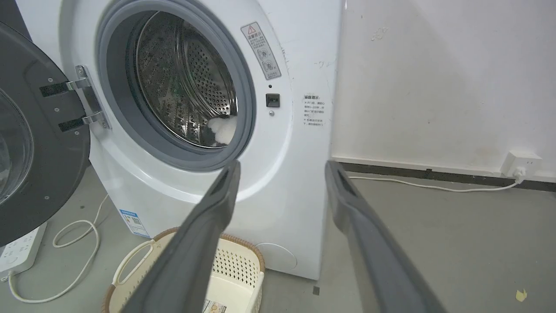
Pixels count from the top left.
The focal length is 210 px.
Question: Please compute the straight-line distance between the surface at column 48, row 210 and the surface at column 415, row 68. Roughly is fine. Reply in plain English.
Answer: The surface at column 415, row 68 lies at a distance from the surface at column 48, row 210 of about 107 centimeters.

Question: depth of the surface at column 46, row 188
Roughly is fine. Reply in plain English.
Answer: The range from the camera to the surface at column 46, row 188 is 42 centimeters.

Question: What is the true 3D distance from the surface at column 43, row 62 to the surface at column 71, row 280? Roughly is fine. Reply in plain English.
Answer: The distance from the surface at column 43, row 62 to the surface at column 71, row 280 is 60 centimeters.

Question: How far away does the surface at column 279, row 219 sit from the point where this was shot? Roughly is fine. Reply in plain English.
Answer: The distance between the lens and the surface at column 279, row 219 is 44 centimeters.

